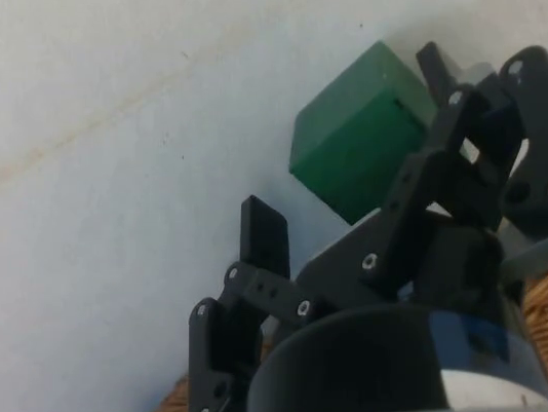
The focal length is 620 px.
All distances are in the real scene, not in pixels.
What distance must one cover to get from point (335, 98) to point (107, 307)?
0.610ft

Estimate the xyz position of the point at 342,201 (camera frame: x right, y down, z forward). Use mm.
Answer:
(26, -2, 237)

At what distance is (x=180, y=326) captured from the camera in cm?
35.3

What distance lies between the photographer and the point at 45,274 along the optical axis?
0.34 m

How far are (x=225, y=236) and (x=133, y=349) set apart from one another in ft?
0.34

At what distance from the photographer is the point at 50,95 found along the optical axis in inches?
10.97

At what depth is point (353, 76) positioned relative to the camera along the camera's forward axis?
0.24m

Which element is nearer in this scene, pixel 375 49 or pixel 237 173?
pixel 375 49

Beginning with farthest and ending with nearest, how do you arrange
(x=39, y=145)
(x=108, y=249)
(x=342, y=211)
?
(x=108, y=249)
(x=39, y=145)
(x=342, y=211)

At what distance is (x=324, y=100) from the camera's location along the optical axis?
0.26 metres

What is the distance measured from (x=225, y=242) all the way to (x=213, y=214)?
1.8 cm

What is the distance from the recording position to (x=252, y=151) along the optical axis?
0.29 meters

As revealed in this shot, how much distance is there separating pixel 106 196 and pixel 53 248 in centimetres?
4.8

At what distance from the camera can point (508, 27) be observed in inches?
9.75

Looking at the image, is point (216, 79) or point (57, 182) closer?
point (216, 79)

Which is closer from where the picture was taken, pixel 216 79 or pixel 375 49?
pixel 375 49

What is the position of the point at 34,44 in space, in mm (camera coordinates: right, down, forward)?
(-102, -68, 266)

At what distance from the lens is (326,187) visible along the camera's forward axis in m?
0.23

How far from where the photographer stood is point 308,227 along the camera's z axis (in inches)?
12.11

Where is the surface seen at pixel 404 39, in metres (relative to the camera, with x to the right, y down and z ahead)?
(0.052, -0.066, 0.253)

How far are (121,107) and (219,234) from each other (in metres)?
0.08

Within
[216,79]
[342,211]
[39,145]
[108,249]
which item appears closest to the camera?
[342,211]

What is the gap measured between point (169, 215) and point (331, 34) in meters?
0.12
